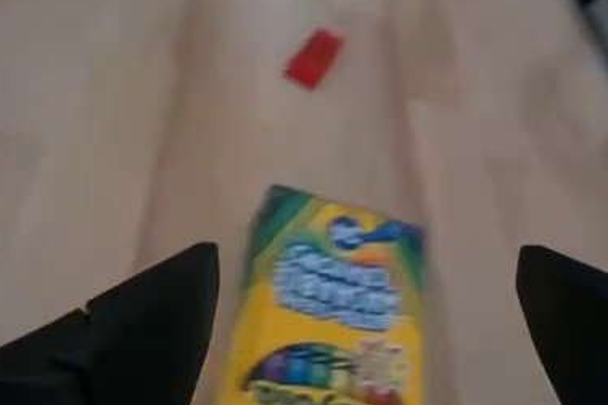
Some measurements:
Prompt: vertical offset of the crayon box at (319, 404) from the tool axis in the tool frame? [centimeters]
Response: down 7.5 cm

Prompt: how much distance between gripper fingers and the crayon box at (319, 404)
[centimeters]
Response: 8.8 cm

